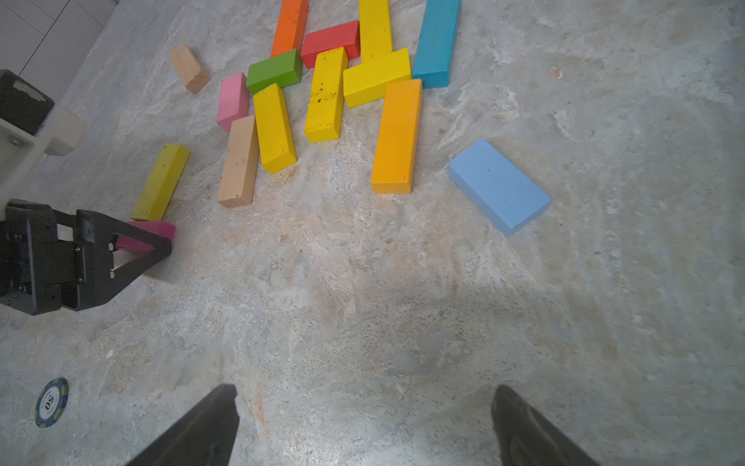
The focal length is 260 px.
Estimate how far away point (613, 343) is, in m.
0.138
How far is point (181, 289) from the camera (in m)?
0.249
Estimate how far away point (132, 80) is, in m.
0.428
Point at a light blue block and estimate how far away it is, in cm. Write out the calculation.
Pixel: (503, 191)
Edge pixels: (464, 150), (531, 219)
Apparent size = √((531 − 464)² + (219 − 150)²) = 96 px
True size ≈ 6.1 cm
Distance = focal length × true size / apparent size = 260 × 6.1 / 96 = 16.5 cm
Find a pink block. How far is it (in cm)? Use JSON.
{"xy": [234, 91], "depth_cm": 29.9}
